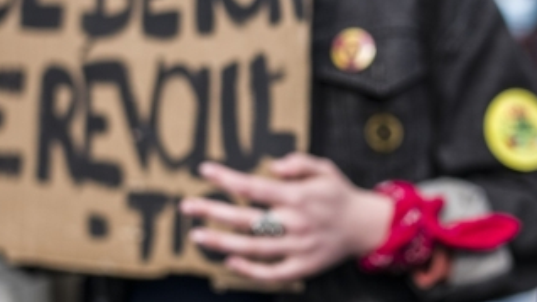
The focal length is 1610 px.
[INFO] more remote of the white face mask at pixel (x=522, y=5) and the red bracelet: white face mask
[INFO] object width the red bracelet (metres): 0.09
[INFO] longest side of the red bracelet (metres): 0.18
[INFO] line length the white face mask at pixel (x=522, y=5) to the red bracelet at pixel (x=431, y=231) (metres): 2.06
